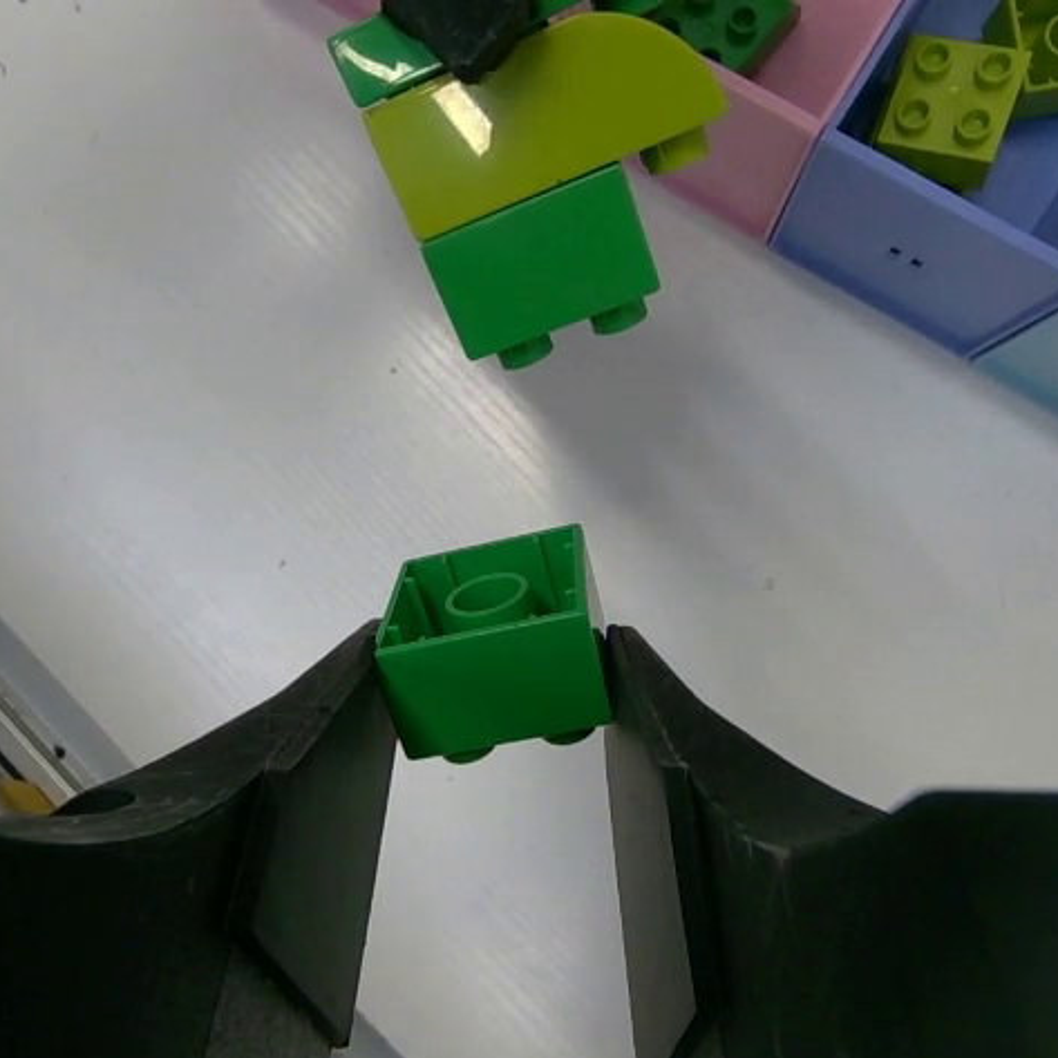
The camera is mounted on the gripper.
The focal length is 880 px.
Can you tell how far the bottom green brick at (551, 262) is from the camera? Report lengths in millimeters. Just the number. 128
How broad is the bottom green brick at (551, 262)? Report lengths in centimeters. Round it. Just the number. 2
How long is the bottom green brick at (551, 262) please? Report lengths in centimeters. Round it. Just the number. 3
